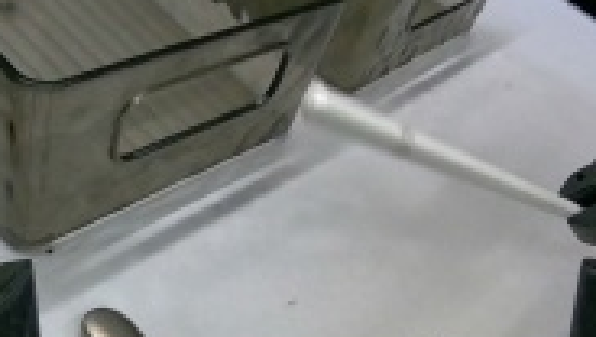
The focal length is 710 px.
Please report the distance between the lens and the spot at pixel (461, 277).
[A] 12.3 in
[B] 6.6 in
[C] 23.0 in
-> A
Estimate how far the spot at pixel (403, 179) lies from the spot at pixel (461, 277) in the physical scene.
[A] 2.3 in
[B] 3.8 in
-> A
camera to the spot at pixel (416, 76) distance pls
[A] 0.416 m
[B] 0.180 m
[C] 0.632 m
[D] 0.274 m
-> A
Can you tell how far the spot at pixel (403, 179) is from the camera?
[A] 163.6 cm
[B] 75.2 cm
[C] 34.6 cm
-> C
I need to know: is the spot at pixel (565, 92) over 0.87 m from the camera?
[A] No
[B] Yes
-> A
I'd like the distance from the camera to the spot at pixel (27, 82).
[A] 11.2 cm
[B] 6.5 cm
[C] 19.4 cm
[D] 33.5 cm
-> C
